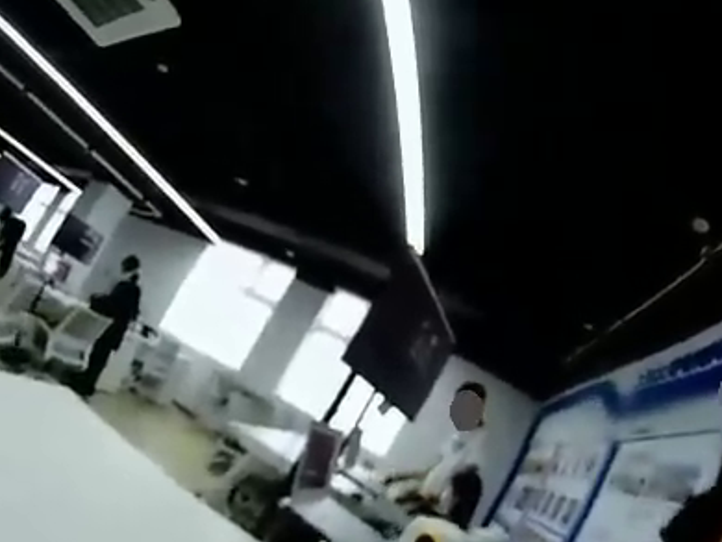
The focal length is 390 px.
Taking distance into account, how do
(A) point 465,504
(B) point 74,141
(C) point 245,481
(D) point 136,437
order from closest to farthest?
(A) point 465,504 → (C) point 245,481 → (D) point 136,437 → (B) point 74,141

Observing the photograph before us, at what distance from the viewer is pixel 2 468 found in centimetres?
40.4

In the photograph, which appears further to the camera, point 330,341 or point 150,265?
point 150,265

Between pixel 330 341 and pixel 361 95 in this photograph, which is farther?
pixel 330 341

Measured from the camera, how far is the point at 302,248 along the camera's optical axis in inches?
185.43

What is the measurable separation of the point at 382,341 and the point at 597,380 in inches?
122.11

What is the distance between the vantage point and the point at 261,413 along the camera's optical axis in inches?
172.80

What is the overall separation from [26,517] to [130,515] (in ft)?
0.841

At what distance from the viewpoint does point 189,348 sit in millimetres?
4867

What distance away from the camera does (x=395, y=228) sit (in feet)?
12.919

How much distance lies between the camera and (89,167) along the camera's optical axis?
17.194ft

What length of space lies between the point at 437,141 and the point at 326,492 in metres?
2.164

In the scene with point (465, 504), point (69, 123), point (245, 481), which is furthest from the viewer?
point (69, 123)

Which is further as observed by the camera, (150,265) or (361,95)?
(150,265)

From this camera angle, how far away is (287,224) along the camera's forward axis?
15.456ft

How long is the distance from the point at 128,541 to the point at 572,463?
3.155 meters

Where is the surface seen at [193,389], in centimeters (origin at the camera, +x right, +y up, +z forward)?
(-218.5, -147.8, 460.3)

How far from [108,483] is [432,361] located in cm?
105.5

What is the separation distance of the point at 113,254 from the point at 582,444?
275.97 inches

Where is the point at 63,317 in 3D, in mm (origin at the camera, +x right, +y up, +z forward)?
(-2465, -225, 2597)

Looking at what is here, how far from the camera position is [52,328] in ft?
7.786

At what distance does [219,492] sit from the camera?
2.090 meters

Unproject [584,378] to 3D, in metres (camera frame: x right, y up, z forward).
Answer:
(2.342, -0.941, 3.495)
